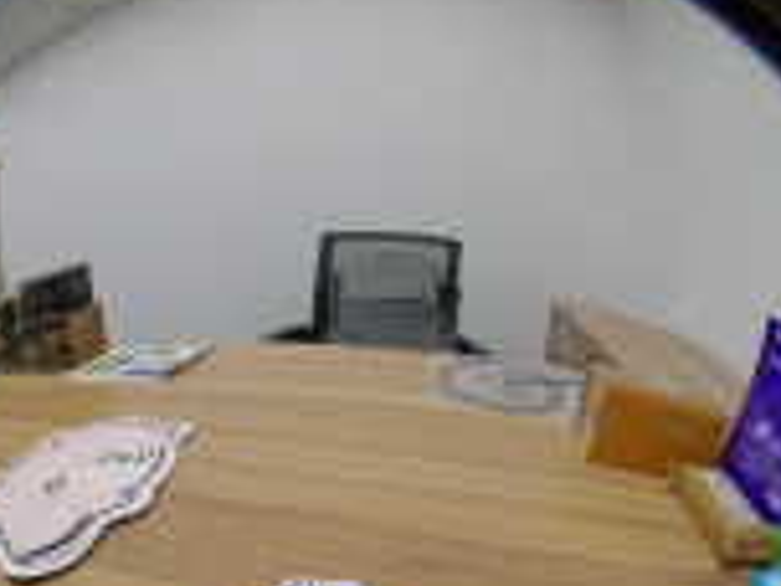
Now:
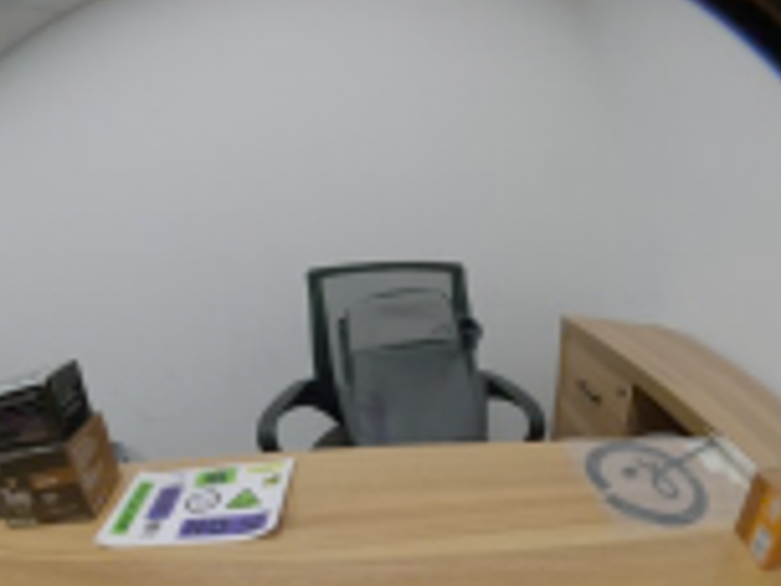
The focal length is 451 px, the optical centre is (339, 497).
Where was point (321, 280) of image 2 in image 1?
[333, 242]
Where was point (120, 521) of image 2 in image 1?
[90, 369]
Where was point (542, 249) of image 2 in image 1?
[557, 242]
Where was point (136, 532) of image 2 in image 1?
[96, 374]
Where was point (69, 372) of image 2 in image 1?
[80, 270]
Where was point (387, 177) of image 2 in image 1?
[416, 161]
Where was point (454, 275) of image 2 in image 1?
[452, 249]
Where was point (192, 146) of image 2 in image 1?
[248, 119]
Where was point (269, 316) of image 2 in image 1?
[297, 273]
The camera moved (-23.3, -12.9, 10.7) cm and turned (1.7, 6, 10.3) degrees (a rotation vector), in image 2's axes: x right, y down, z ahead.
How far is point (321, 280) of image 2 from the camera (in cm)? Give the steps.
Same point in image 1: (333, 242)
Lens distortion: too large to triangulate
Depth by eye ≈ 110.1 cm
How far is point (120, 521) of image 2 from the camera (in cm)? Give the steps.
Same point in image 1: (90, 369)
Lens distortion: too large to triangulate
Depth by eye ≈ 45.2 cm
